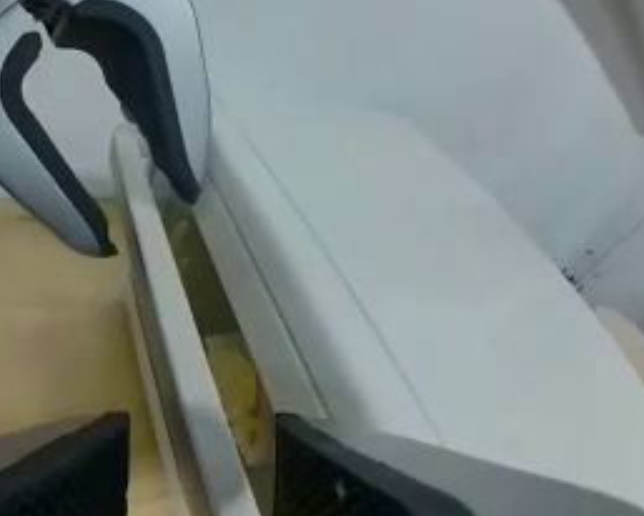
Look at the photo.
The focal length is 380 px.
The direct distance between the surface at column 409, row 279 and the surface at column 322, row 11 works out to 44 cm.
The distance from the camera to the surface at column 349, row 492 comes out to 7 cm.
Measured from the camera, the closer of the surface at column 322, row 11 and the surface at column 409, row 88 is the surface at column 322, row 11.
In this image, the depth of the surface at column 199, row 83 is roughly 14 cm.
A string stretched from the surface at column 349, row 492 to the surface at column 241, row 299 would measure 9 cm.
Measured in 3D, the distance from the surface at column 409, row 88 to the surface at column 199, row 83 is 60 cm.
The z-distance from the camera to the surface at column 241, row 299 is 14 cm.
